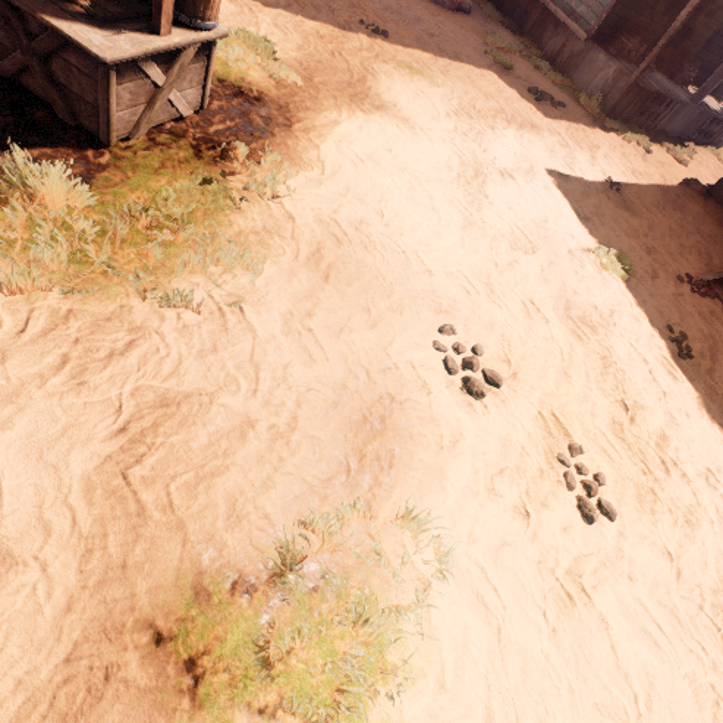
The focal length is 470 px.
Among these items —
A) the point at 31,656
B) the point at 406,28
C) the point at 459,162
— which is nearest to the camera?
the point at 31,656

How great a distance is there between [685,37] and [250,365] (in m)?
15.6

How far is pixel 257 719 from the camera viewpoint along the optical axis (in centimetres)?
225

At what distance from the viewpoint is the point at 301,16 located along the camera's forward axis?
721 centimetres

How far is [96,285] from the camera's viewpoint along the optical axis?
3.21m

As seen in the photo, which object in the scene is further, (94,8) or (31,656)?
(94,8)

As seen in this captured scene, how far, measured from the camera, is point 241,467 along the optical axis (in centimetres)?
285

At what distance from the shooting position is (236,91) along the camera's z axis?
17.2ft

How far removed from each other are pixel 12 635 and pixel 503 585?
258 cm

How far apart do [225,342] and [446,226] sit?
120 inches

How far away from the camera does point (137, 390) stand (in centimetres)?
287

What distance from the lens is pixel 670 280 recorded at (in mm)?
6756

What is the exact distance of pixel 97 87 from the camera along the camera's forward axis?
3.60 metres

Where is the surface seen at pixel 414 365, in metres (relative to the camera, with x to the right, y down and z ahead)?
(0.43, 0.03, 3.78)

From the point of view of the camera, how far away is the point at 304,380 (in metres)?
3.33

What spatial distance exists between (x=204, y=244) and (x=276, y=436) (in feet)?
5.32

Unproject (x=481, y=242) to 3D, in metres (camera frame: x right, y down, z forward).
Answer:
(1.40, -1.38, 5.30)

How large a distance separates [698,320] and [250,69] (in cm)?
685

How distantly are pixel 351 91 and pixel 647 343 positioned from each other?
5099 millimetres

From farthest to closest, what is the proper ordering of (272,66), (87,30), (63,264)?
(272,66) → (87,30) → (63,264)

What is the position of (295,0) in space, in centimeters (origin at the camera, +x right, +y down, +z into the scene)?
(-109, -604, 755)

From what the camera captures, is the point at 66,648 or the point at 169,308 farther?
the point at 169,308
